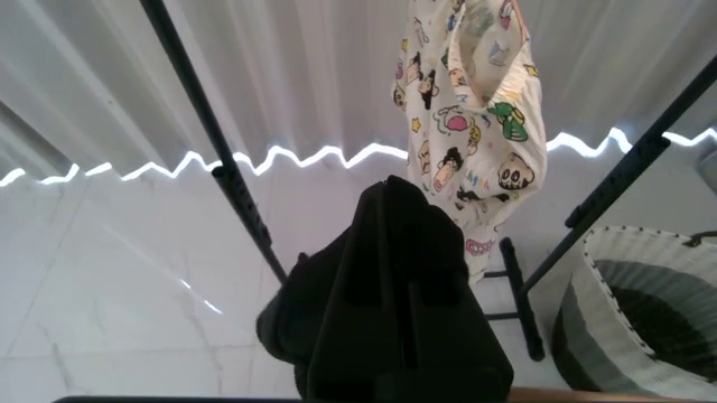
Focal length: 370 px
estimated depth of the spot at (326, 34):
1.086 m
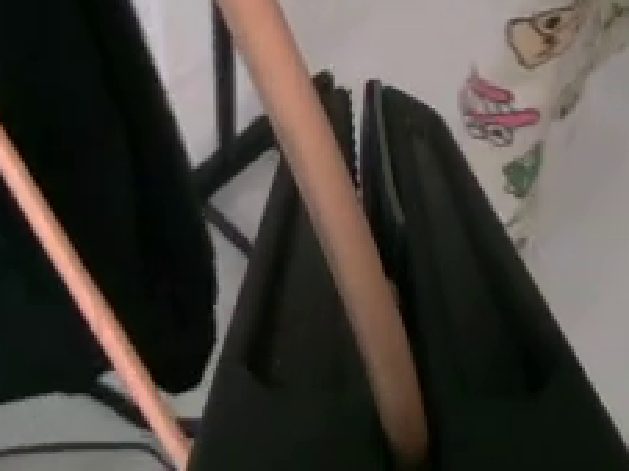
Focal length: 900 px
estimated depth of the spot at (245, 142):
1.220 m
